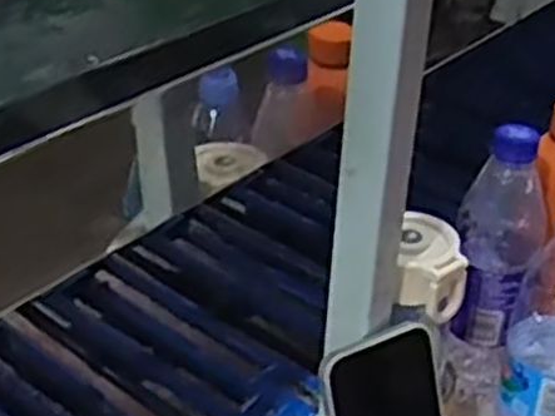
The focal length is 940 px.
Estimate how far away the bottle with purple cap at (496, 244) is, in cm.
70.8
